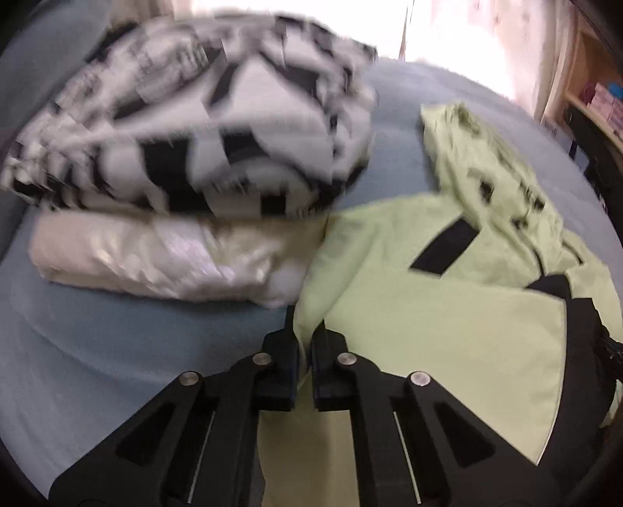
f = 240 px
1. Which of these is closer to the viewer: point <497, 166> or point <351, 316>?
point <351, 316>
2. Check whether the camera can see a black-and-white patterned garment.
yes
3. Quick one: depth of point <401, 230>?
roughly 17.3 cm
